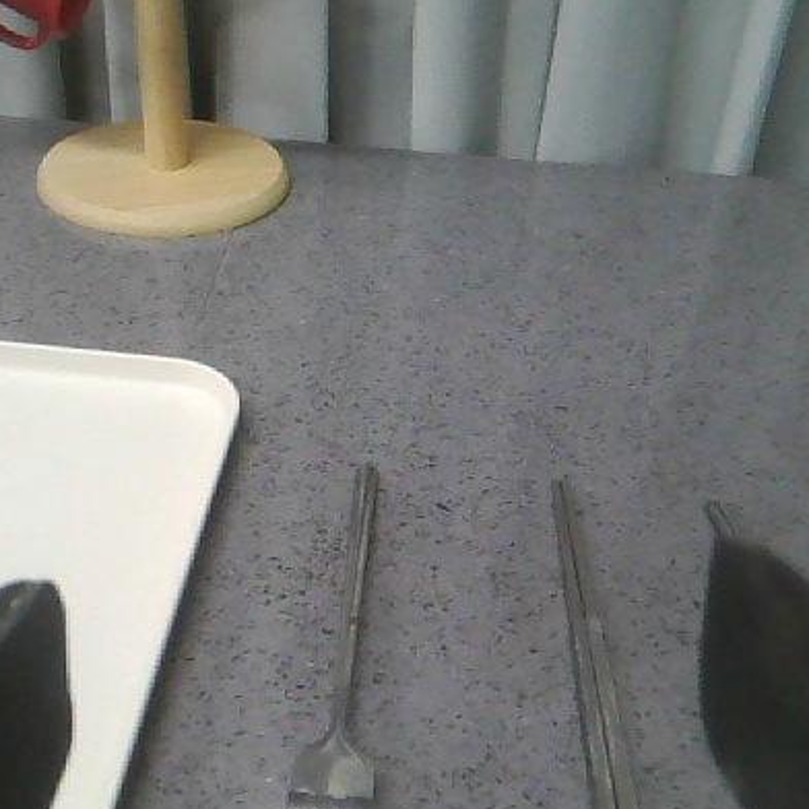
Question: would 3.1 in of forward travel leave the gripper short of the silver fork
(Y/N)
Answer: Y

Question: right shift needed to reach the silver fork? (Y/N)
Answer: N

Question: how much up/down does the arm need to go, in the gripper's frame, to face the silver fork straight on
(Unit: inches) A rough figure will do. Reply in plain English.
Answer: In the gripper's frame, the silver fork sits relative to its pointing line, up or down, at 6 in down.

